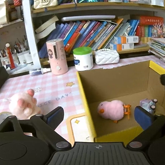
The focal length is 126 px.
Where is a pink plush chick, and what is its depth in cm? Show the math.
Location: (111, 109)
Opposite edges: (110, 119), (118, 100)
Size in pixels = √((118 - 110)² + (119 - 100)²) = 21 px
Actual size ≈ 5.4 cm
Depth = focal length · actual size / size in pixels = 126 · 5.4 / 21 = 32.4 cm
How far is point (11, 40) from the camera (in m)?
0.75
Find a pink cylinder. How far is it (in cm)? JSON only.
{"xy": [57, 57], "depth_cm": 54.9}
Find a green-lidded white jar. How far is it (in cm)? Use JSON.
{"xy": [82, 58], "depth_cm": 58.0}
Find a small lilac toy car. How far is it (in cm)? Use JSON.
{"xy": [148, 103], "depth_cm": 32.0}
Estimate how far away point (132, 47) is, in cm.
76.8
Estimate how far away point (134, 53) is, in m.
0.80
